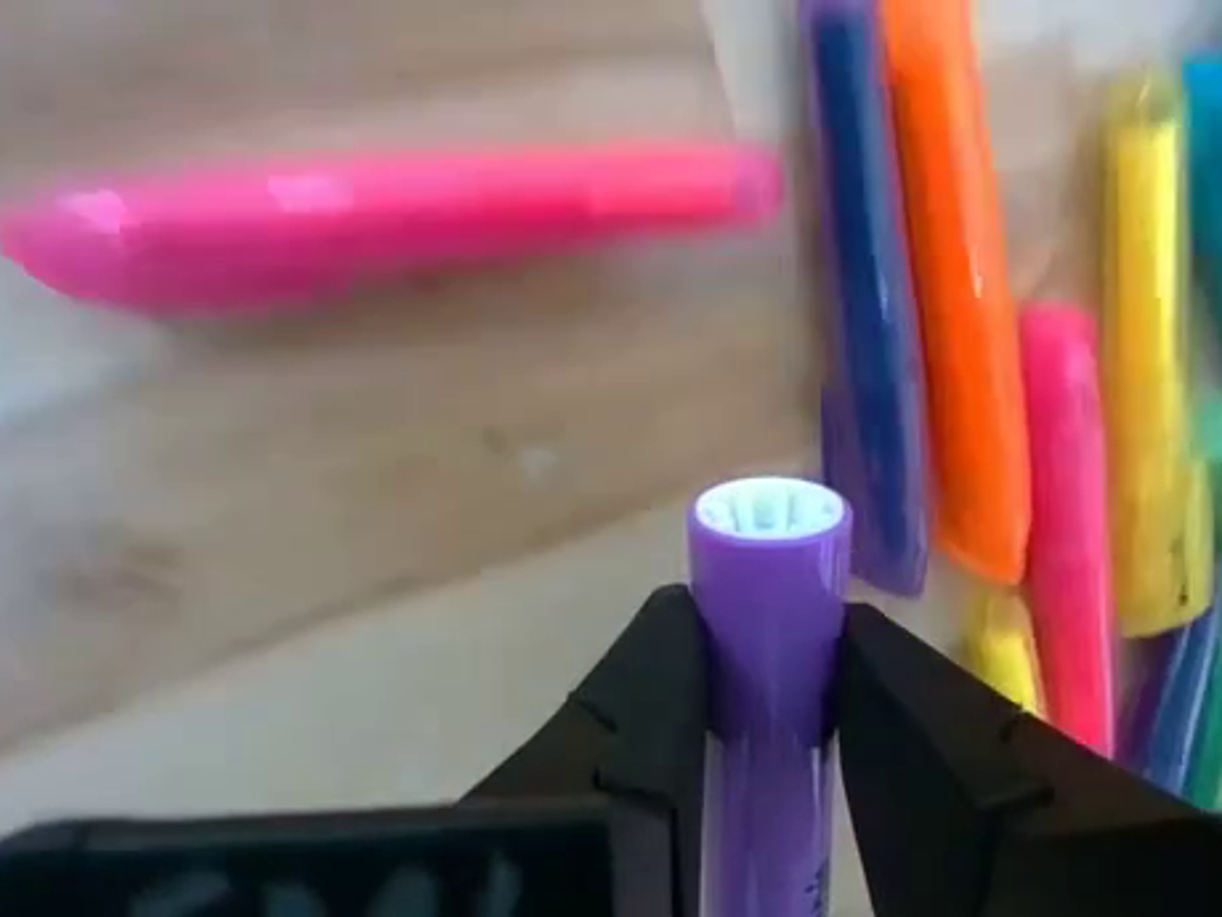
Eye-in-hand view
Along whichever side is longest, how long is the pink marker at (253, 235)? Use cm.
8.9 cm
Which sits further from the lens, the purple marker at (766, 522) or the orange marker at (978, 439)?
the orange marker
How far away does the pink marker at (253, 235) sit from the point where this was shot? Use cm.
9.7 cm
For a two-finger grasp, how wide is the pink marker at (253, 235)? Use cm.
1.4 cm
